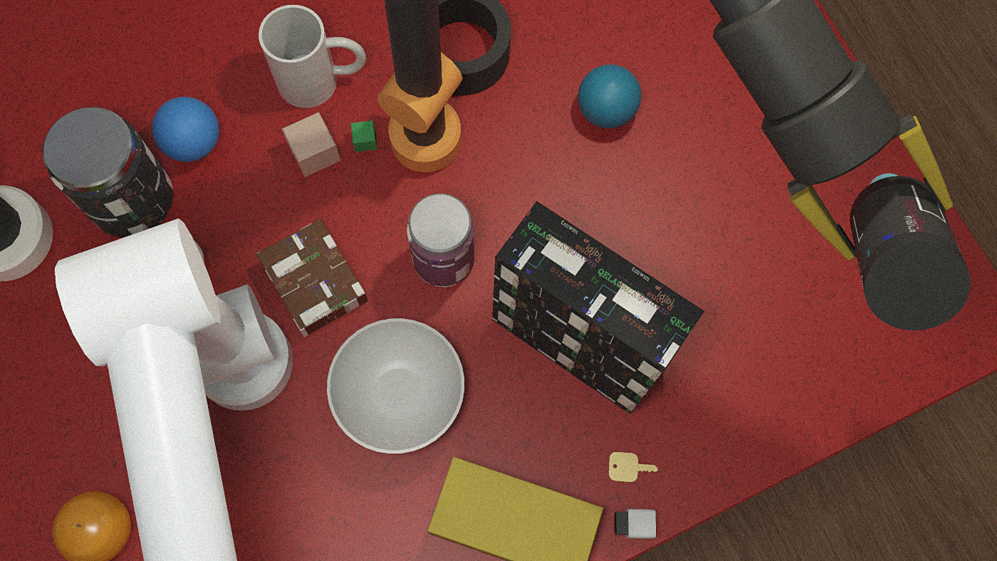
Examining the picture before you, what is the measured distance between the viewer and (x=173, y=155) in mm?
1071

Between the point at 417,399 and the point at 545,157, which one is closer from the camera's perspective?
the point at 417,399

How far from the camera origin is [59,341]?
1051 mm

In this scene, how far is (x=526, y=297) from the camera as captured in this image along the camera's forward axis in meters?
0.916

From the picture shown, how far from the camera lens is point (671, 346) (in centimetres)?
85.1

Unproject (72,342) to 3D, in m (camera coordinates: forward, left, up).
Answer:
(1.051, 0.425, -0.062)

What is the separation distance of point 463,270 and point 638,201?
0.674 feet

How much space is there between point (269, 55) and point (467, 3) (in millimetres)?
226

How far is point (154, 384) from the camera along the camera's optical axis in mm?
648

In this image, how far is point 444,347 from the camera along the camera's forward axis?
3.342 ft

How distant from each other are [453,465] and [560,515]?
0.110m

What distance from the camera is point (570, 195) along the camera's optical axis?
1.107 meters

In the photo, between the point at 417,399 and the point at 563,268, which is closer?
the point at 563,268

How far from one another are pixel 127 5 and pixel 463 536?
0.690 metres

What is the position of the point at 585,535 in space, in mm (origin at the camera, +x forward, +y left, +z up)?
(963, -79, -234)

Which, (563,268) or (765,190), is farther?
(765,190)

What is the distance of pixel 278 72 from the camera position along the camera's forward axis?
1.068m
